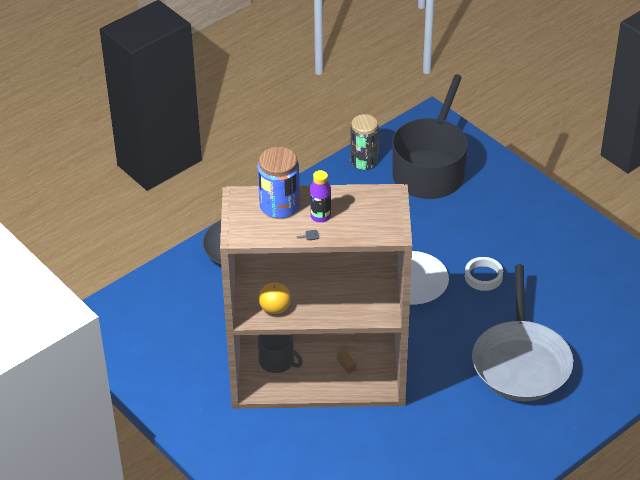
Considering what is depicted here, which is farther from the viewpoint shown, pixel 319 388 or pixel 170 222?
pixel 170 222

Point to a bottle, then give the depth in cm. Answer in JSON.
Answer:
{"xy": [320, 197], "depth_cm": 343.6}

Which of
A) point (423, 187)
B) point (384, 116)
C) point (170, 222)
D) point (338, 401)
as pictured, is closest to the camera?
point (338, 401)

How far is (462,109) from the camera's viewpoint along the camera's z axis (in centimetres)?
556.0

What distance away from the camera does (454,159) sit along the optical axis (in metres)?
4.42

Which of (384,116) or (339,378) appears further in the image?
(384,116)

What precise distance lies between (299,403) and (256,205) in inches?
21.29

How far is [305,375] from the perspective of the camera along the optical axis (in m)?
3.86

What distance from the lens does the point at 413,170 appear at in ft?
13.96

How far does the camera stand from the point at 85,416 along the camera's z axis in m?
3.48

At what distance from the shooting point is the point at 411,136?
14.433 feet

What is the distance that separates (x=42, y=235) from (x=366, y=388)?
66.24 inches

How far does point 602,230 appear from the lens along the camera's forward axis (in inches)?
166.29

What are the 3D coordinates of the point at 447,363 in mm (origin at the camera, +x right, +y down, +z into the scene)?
(307, 298, 3904)

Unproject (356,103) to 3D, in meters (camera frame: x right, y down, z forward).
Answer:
(0.126, -0.471, 5.588)

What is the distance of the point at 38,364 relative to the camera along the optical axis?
3277 mm

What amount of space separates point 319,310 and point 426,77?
218.7cm

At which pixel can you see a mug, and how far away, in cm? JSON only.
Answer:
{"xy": [277, 353], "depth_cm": 381.7}

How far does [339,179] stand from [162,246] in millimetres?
930
